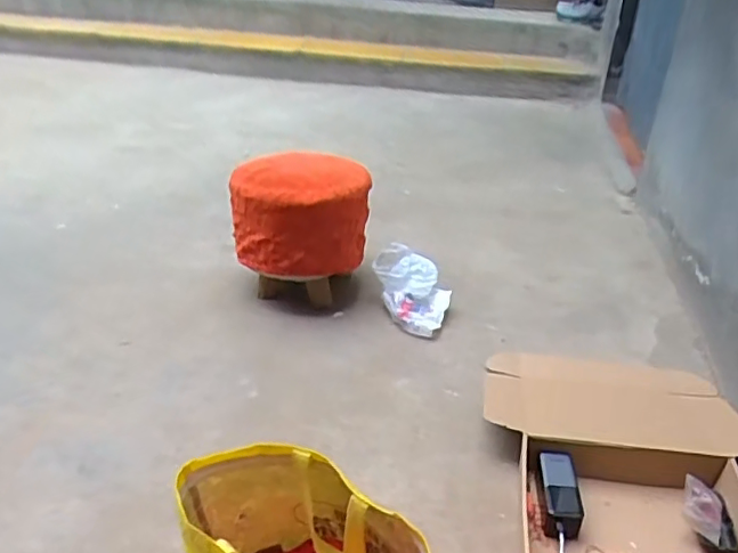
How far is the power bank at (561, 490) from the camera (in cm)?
100.0
